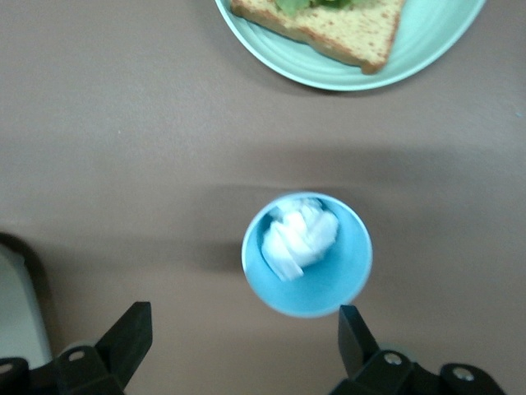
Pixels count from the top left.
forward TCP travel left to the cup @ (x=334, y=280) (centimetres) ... 5.7
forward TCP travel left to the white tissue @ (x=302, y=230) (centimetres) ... 6.5
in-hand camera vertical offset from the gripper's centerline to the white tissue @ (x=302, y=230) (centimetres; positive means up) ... 3.6
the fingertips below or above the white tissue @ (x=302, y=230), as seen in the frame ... below
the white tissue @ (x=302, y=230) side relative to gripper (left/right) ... right
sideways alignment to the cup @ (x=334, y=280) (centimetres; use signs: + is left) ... -5.8
